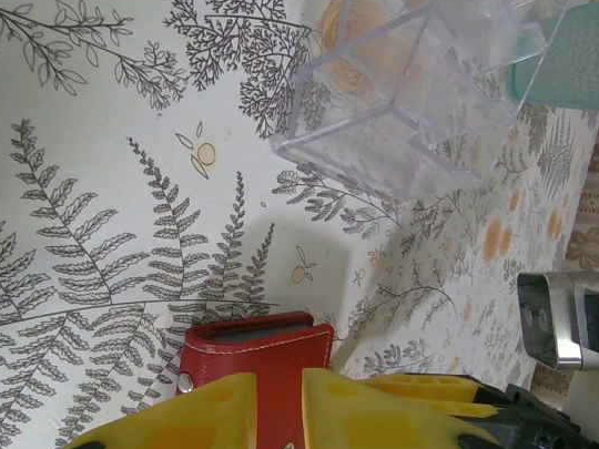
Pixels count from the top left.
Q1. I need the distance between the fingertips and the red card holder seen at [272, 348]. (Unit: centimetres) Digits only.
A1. 6.9

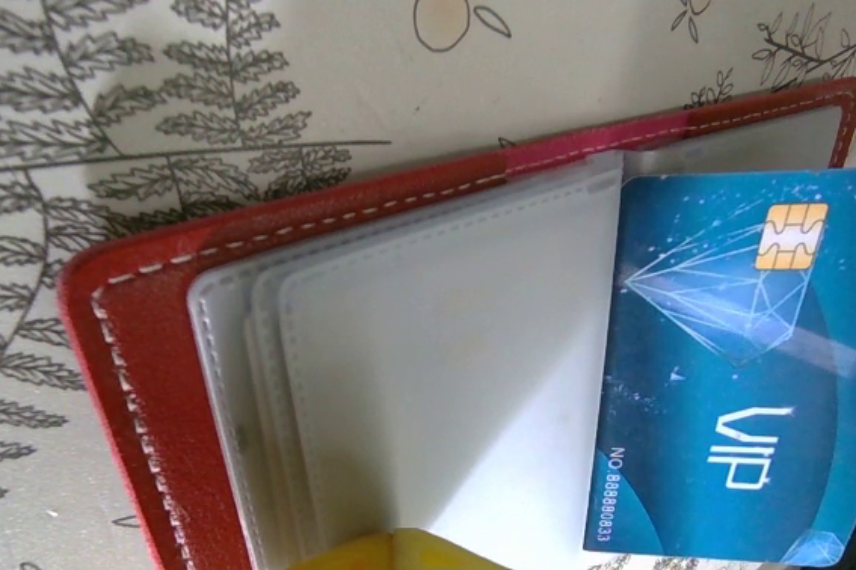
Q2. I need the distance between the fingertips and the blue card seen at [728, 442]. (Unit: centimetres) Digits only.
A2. 6.5

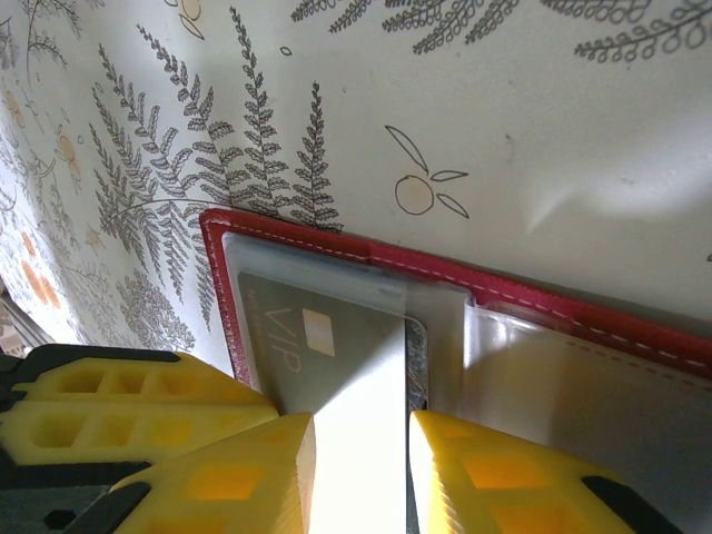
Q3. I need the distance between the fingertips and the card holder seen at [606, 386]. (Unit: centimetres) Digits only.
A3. 4.8

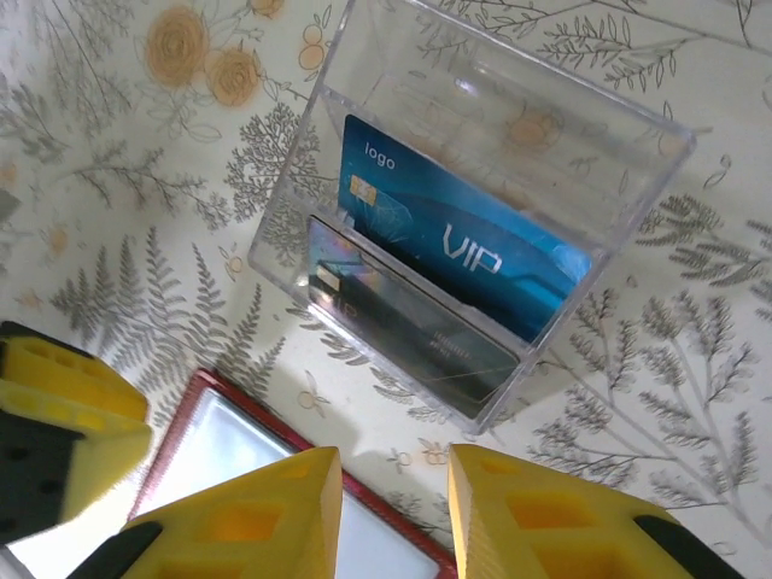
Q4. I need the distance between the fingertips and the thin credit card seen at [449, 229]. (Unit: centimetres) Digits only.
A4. 7.9

